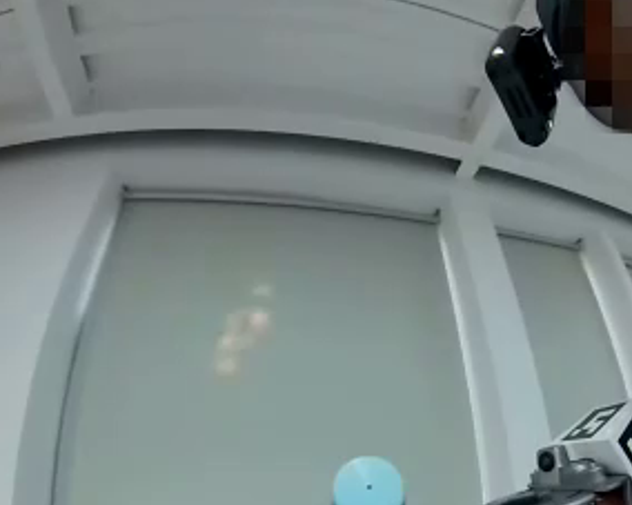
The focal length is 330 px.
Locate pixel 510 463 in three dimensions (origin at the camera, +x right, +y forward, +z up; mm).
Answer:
(635, 826, -655)

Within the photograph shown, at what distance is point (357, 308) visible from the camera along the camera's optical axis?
1.304m

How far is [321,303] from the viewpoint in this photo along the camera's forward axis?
51.09 inches

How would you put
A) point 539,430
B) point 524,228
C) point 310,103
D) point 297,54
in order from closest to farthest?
1. point 539,430
2. point 297,54
3. point 310,103
4. point 524,228

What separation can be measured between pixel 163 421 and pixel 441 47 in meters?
1.785

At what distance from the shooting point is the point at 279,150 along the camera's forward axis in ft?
5.106

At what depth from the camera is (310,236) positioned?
4.934ft

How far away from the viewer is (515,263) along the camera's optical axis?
5.208ft

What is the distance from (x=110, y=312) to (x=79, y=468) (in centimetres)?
57.3

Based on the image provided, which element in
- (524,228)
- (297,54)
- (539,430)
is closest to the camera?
(539,430)

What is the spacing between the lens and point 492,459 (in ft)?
2.977

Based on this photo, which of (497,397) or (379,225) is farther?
(379,225)

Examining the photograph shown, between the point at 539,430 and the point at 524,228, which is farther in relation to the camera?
the point at 524,228

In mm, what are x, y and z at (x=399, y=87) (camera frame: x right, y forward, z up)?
(352, 1483, 748)

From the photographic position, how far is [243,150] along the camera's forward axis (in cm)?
154.0

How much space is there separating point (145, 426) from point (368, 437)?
75.0cm

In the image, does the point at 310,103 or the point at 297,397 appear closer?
the point at 297,397

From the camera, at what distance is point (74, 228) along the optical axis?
1.226m

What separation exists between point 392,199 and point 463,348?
78.7 cm

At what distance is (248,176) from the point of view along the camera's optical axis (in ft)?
5.143

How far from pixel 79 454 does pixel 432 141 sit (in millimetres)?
1857

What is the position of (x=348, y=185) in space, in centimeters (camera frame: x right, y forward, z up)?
(14.6, 159.9, 31.3)

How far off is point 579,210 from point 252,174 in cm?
180.4
